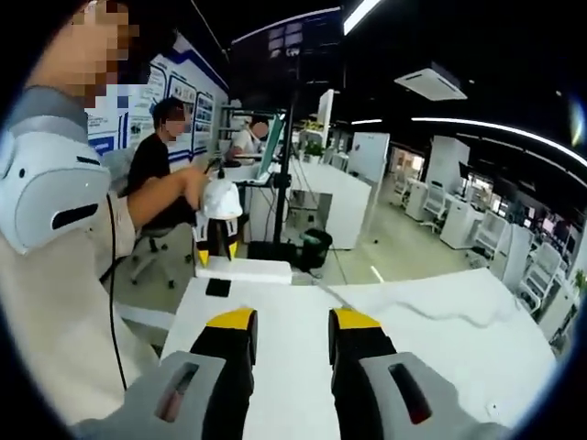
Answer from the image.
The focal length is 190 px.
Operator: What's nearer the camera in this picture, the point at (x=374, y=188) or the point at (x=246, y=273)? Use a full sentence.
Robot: Between the point at (x=374, y=188) and the point at (x=246, y=273), the one that comes first in depth is the point at (x=246, y=273).
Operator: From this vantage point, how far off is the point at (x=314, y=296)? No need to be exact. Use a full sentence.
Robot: The point at (x=314, y=296) has a depth from the camera of 0.4 m.
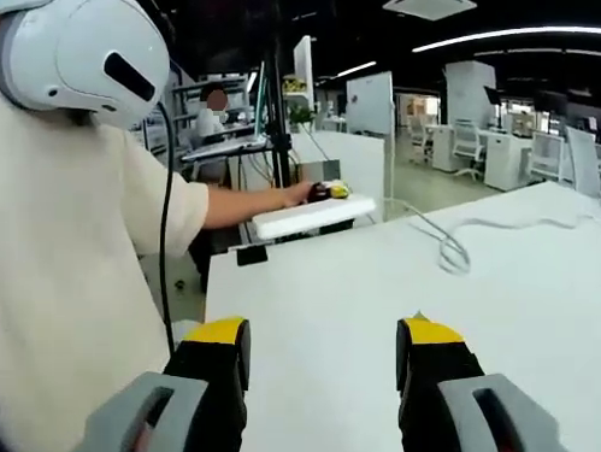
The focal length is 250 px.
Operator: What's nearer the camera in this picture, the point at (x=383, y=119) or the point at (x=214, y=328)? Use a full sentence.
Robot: Between the point at (x=383, y=119) and the point at (x=214, y=328), the one that comes first in depth is the point at (x=214, y=328).
